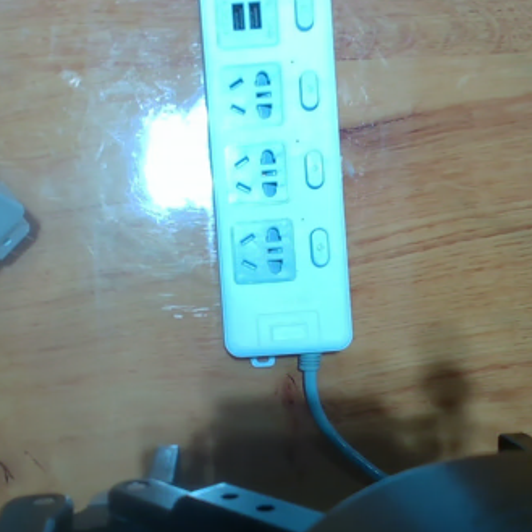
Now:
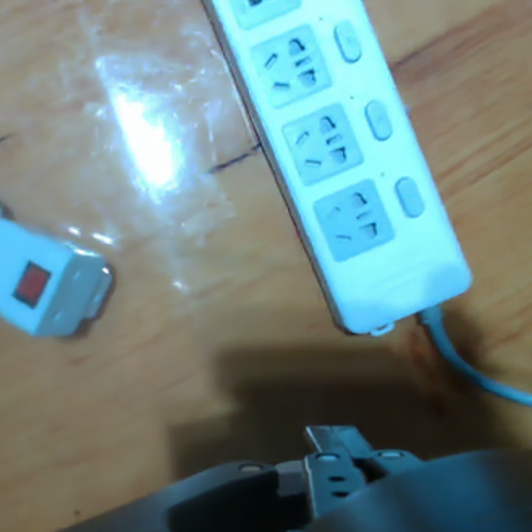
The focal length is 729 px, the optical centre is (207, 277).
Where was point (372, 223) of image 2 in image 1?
[280, 260]
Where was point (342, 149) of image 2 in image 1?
[273, 184]
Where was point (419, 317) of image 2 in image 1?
[299, 362]
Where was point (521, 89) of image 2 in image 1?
[461, 188]
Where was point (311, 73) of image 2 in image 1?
[268, 107]
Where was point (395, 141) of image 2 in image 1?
[323, 193]
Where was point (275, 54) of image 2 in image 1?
[242, 79]
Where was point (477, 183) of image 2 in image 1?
[394, 259]
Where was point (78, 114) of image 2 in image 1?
[54, 76]
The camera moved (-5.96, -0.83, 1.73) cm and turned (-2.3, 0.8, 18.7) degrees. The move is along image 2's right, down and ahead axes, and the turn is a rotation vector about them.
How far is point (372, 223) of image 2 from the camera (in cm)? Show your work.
Same point in image 1: (280, 260)
Lens distortion: small
With the camera's turn undone = (280, 260) rotated by (2.3, -0.8, -18.7) degrees = (256, 210)
Shift in x = 256 − 372 = -116 px
Pixels from centre = 256 − 207 = 49 px
Depth = (focal length × move right − pixels from centre × move ahead) ÷ shift = (729 × (-5.96) − 49 × 1.73) ÷ (-116) = (-4344.84 − 84.77) ÷ (-116) = -4429.61 ÷ (-116) = 38.2 cm
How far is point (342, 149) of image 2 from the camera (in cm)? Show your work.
Same point in image 1: (273, 184)
Lens distortion: small
With the camera's turn undone = (273, 184) rotated by (2.3, -0.8, -18.7) degrees = (225, 140)
Shift in x = 225 − 342 = -117 px
Pixels from centre = 225 − 207 = 18 px
Depth = (focal length × move right − pixels from centre × move ahead) ÷ shift = (729 × (-5.96) − 18 × 1.73) ÷ (-117) = (-4344.84 − 31.14) ÷ (-117) = -4375.98 ÷ (-117) = 37.4 cm
